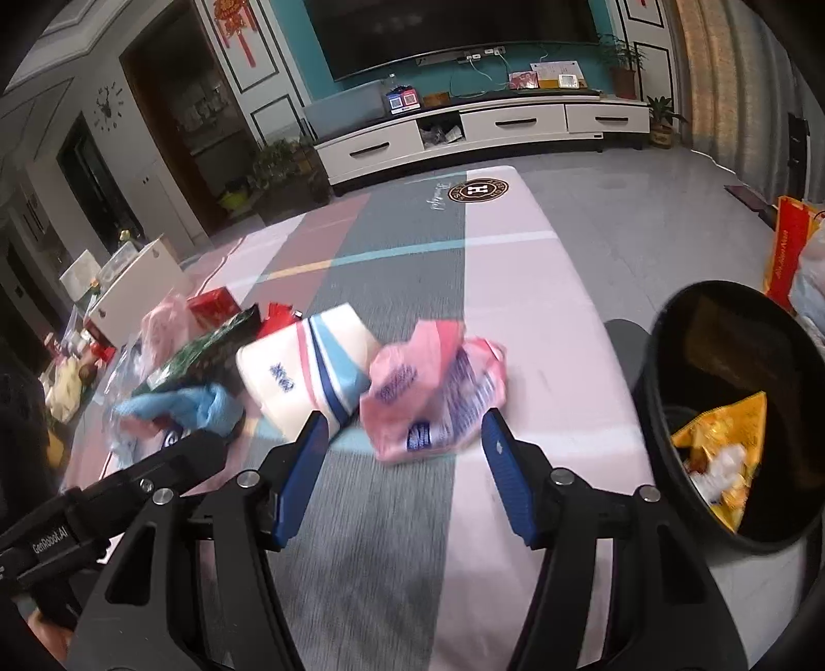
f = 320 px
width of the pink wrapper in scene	7.0 cm
